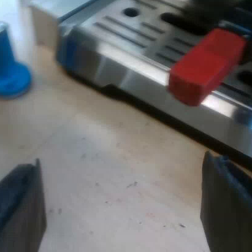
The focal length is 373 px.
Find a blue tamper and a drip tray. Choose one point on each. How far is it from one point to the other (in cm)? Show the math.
Blue tamper: pixel (4, 62), depth ≈ 38.2 cm
Drip tray: pixel (153, 37), depth ≈ 37.7 cm
Gap across the image ≈ 15.2 cm
Depth gap = 38.2 - 37.7 = 0.5 cm
Distance = sqrt(gap across the image^2 + depth gap^2) = sqrt(15.2^2 + 0.5^2) = 15.2 cm
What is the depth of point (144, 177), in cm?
32.6
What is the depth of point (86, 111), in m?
0.383
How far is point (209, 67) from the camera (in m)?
0.197
